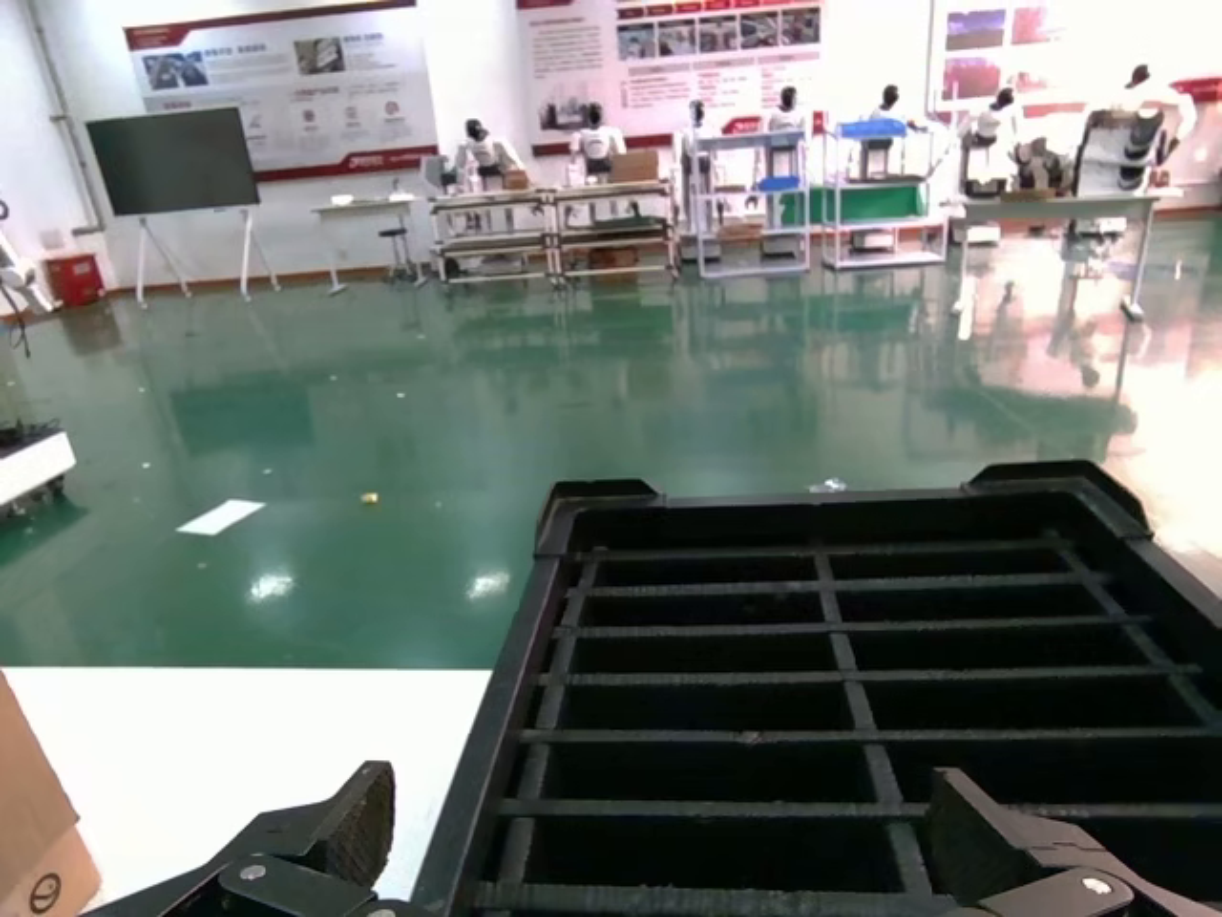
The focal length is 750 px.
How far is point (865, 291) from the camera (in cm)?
509.7
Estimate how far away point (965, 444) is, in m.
2.73
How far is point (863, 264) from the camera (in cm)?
569.3
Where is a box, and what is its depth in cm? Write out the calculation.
Position in the image: (638, 163)
Edges: (612, 168), (658, 164)
Size in the image = sqrt((658 - 612)^2 + (168 - 164)^2) = 46 px
Real size: about 35.4 cm
Depth = focal length * real size / size in the image = 750 * 35.4 / 46 = 577.2 cm
